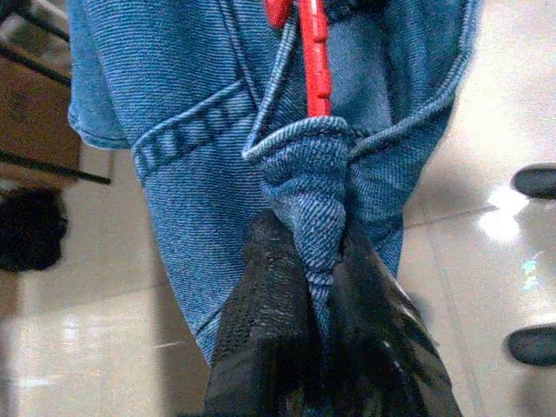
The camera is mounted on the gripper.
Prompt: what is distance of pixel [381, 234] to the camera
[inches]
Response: 4in.

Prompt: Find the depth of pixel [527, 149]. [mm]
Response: 661mm.

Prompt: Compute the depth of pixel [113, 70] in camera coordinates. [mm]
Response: 114mm.

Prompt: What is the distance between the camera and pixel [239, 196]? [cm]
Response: 11cm.

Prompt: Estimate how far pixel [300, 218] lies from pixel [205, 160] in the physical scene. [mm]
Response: 51mm.

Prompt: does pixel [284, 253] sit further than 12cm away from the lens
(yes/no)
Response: No.

